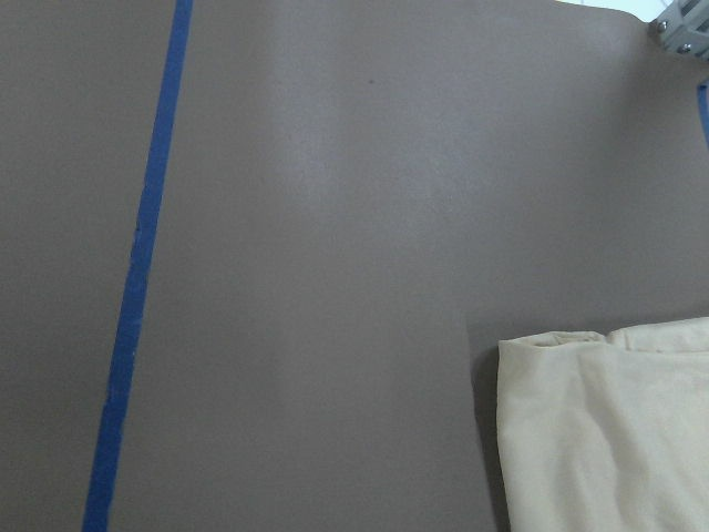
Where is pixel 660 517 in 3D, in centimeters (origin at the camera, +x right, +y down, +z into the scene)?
(16.2, 13.1, 27.1)

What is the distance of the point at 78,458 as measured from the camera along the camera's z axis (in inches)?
8.64

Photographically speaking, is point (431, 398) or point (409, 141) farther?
point (409, 141)

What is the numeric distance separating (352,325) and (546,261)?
13.3 cm

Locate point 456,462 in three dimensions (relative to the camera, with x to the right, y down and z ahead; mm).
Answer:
(52, 98, 262)

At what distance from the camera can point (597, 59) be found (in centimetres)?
39.6

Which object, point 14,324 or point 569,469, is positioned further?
point 569,469

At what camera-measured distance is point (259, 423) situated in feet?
0.80

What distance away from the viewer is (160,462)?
22.7 centimetres

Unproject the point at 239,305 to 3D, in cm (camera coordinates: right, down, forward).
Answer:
(-5.8, 1.8, 26.0)

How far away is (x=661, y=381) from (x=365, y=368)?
18.6cm

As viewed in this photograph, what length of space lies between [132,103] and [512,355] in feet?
0.83

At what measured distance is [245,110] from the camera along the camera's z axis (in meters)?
0.30

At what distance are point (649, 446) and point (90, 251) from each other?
0.32 meters

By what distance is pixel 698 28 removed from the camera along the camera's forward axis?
0.40 meters

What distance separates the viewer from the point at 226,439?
0.24 m

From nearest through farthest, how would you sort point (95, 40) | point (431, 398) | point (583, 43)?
point (431, 398) → point (95, 40) → point (583, 43)

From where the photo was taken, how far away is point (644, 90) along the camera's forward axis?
398 millimetres

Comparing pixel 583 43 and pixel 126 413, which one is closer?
pixel 126 413

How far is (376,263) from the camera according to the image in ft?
0.94

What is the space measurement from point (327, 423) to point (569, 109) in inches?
11.02

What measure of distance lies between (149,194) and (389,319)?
142 mm

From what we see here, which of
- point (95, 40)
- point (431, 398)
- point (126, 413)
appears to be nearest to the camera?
point (126, 413)
